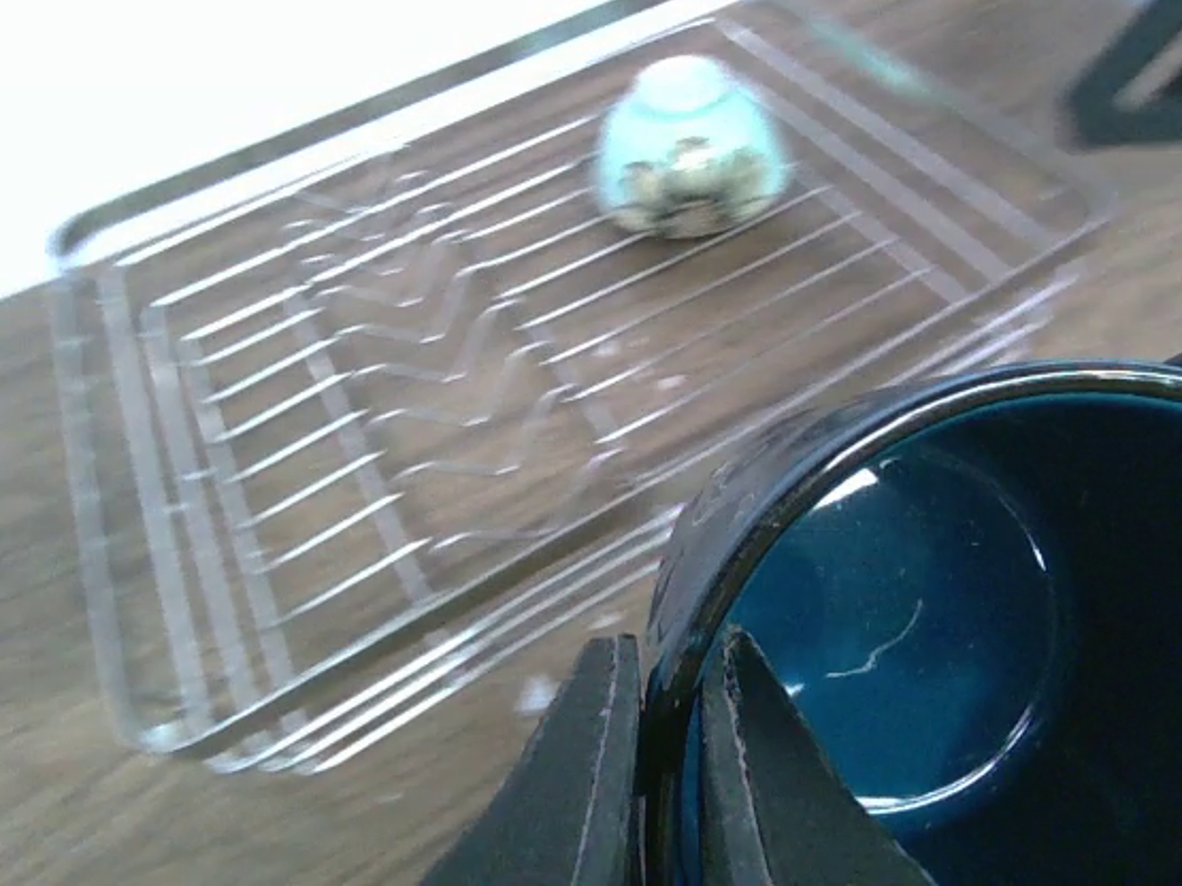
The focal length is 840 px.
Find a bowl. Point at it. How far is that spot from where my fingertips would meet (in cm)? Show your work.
Where the fingertips would meet: pixel (672, 686), depth ≈ 9.5 cm
Bowl: pixel (693, 162), depth ≈ 46.1 cm
Ahead = object depth - fingertip depth = 46.1 - 9.5 = 36.6 cm
Right of the fingertips ≈ 1.4 cm
Down from the fingertips ≈ -15.6 cm
Straight-line distance = √(ahead² + right² + down²) = √(36.6² + 1.4² + (-15.6)²) = 39.8 cm
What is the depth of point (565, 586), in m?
0.380
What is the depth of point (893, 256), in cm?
49.2
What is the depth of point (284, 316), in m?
0.518
